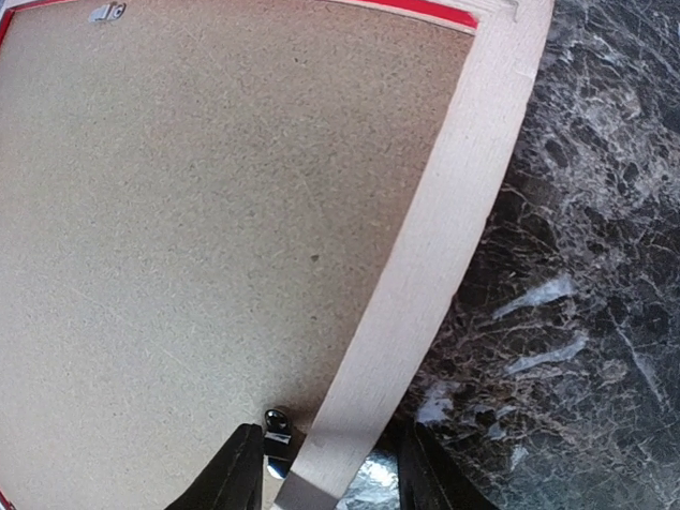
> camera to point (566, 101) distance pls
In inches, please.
3.2 in
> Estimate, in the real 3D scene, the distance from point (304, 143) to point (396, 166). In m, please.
0.025 m
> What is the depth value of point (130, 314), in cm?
10.8 cm
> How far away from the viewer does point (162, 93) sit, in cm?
10.2 cm
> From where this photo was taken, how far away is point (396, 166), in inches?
3.4 in
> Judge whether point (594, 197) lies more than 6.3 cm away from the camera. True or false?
True
